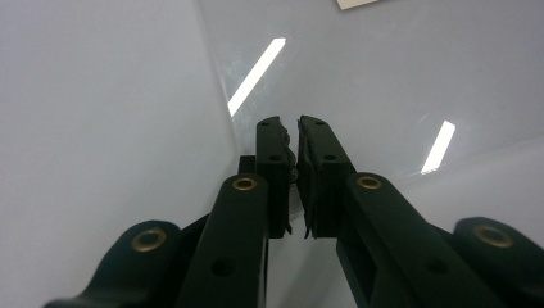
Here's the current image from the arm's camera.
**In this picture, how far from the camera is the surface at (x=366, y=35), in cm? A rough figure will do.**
18

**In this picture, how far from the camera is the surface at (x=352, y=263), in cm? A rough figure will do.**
8

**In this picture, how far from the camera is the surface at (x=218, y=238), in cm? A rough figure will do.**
6

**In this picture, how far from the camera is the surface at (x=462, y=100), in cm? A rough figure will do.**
17

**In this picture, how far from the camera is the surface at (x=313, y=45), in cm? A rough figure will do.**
18

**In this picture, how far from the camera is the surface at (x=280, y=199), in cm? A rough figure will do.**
9

